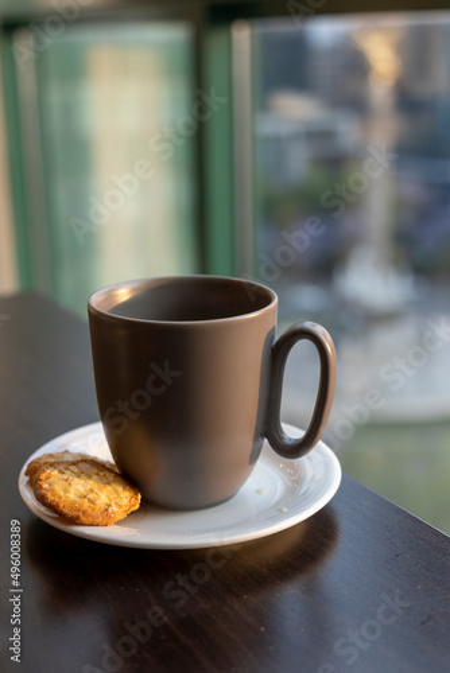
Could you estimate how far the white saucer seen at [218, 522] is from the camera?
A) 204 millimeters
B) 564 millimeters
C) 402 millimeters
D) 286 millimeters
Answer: B)
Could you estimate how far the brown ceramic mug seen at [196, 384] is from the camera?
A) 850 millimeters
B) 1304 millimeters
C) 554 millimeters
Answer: C)
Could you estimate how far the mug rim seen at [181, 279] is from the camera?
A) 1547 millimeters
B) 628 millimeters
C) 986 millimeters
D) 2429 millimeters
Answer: B)
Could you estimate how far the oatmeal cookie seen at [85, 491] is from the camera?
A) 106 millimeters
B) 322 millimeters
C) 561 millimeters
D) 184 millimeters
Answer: C)
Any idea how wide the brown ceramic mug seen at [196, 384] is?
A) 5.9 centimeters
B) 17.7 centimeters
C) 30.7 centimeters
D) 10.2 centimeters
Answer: D)
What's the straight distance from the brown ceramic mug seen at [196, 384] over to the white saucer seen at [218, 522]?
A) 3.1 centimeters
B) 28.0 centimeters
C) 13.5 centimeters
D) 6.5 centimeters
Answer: D)
